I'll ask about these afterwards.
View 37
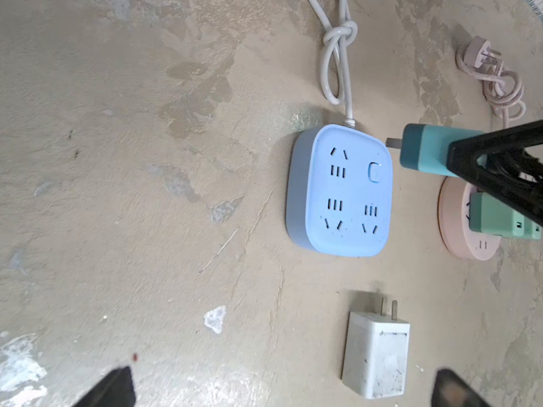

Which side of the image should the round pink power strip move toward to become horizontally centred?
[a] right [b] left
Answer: b
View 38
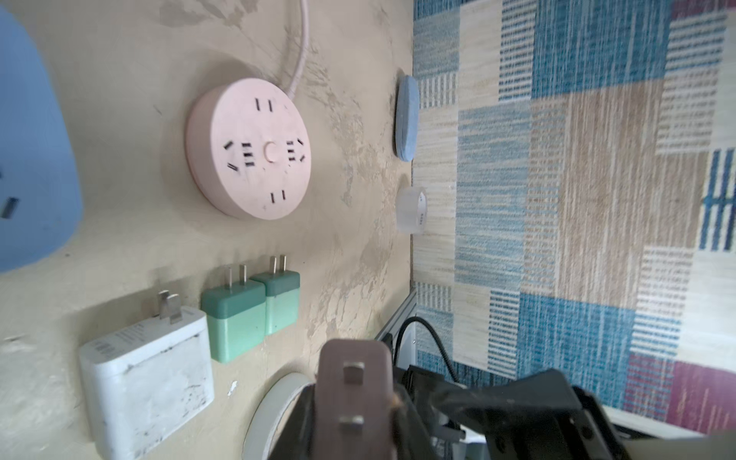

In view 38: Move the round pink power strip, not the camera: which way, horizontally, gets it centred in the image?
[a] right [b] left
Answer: a
